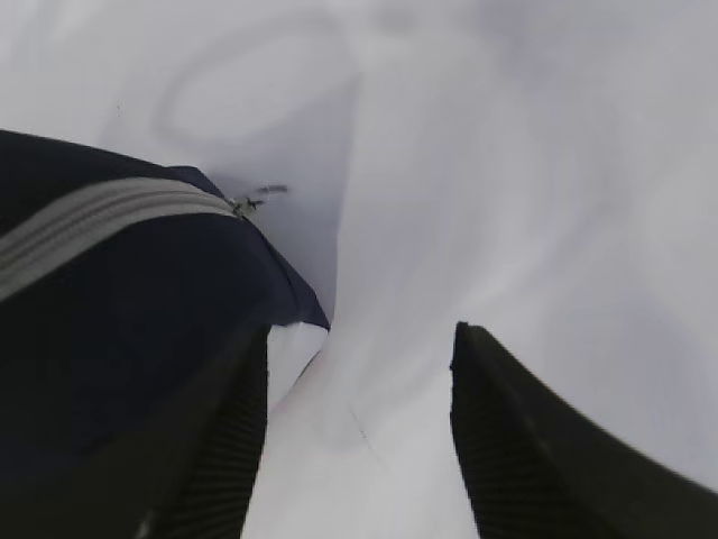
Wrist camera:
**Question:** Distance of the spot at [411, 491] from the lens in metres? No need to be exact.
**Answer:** 0.32 meters

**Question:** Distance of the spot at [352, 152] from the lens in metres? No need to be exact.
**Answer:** 0.35 meters

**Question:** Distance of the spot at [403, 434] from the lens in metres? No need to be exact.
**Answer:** 0.32 meters

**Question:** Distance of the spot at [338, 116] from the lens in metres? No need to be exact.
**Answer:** 0.35 meters

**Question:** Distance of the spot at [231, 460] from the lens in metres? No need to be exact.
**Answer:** 0.09 meters

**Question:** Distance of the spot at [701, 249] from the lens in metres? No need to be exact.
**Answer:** 0.31 meters

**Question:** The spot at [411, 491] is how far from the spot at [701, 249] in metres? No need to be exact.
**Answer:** 0.21 meters

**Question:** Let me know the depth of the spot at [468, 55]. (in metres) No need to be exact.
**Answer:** 0.34 meters

